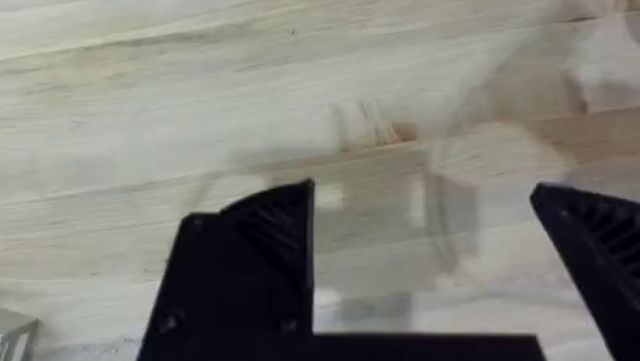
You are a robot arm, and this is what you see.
> What depth does the camera see the spot at pixel (565, 24) at? Answer in a sentence.
The distance from the camera to the spot at pixel (565, 24) is 45.8 cm.
> How far from the camera would you say the spot at pixel (204, 29) is? Answer in a sentence.
The camera's distance to the spot at pixel (204, 29) comes out to 45.7 cm.
> From the camera, how far is the spot at pixel (128, 237)? Answer in a sentence.
The spot at pixel (128, 237) lies at roughly 45.0 cm from the camera.
> How far back from the lens is the spot at pixel (175, 153)? Answer in a sentence.
The distance from the camera to the spot at pixel (175, 153) is 45.3 cm.
> Can you estimate how far the spot at pixel (175, 153) is from the spot at pixel (204, 29)? Answer in a sentence.
The spot at pixel (175, 153) lies at a distance from the spot at pixel (204, 29) of about 12.2 cm.
> How far is the spot at pixel (128, 237) from the spot at pixel (526, 150)? Answer in a sentence.
Going straight from the spot at pixel (128, 237) to the spot at pixel (526, 150) covers 38.3 cm.
